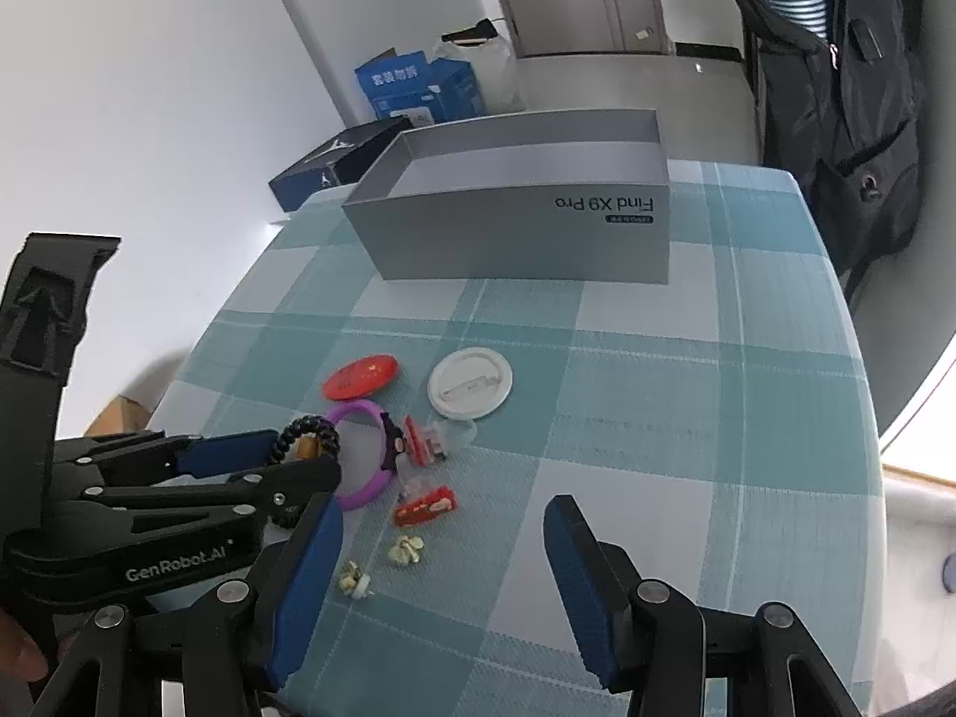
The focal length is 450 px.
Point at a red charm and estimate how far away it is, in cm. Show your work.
Location: (370, 372)
Opposite edges: (325, 396), (397, 360)
Span in the image = sqrt((397 - 325)^2 + (396 - 360)^2) = 80 px
Actual span: about 4.4 cm
Distance from the camera = focal length * actual span / span in the image = 450 * 4.4 / 80 = 24.8 cm
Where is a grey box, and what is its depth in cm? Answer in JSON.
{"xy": [560, 193], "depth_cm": 19.4}
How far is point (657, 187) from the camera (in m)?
0.171
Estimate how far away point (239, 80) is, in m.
0.870
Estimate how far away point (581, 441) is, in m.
0.185
